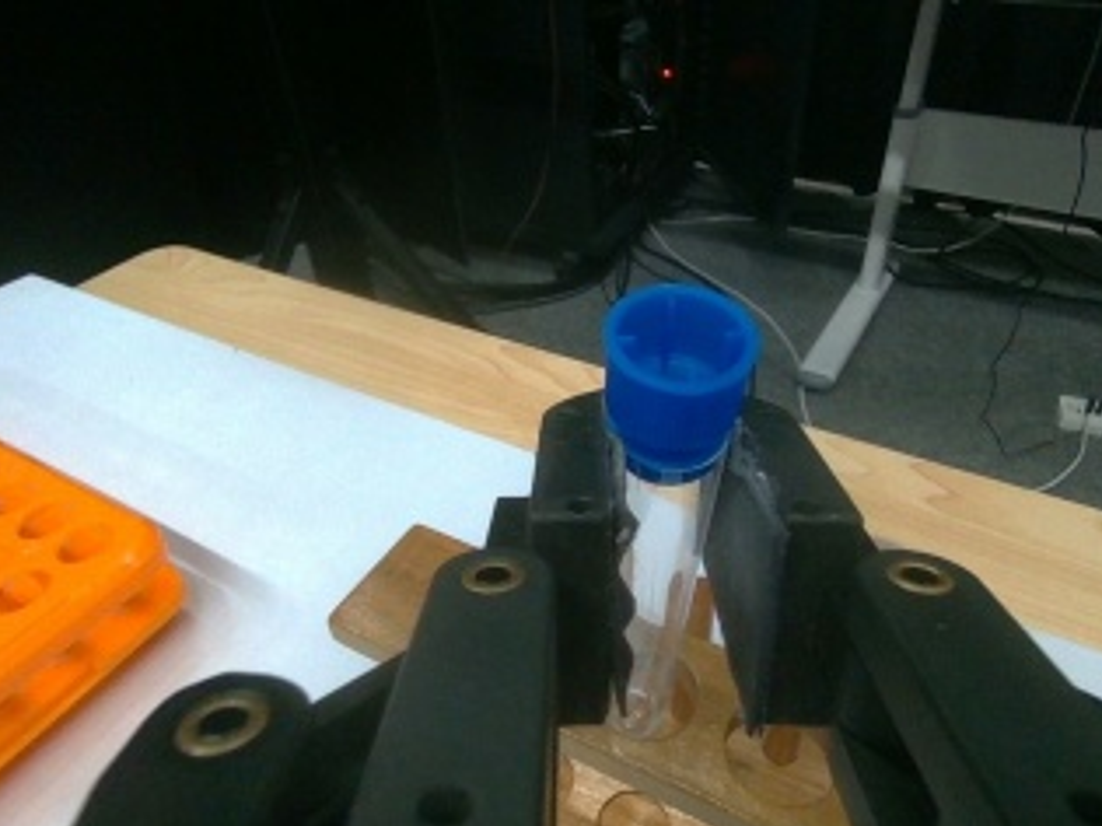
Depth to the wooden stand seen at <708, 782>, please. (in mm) 147 mm, roughly.
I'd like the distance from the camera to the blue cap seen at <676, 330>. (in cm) About 6.9 cm.
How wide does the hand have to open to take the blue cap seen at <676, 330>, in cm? Around 1.2 cm, I'd say.
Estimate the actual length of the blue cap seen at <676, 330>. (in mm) 19 mm.
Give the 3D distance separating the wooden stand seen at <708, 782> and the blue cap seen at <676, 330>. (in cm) Around 11.1 cm.
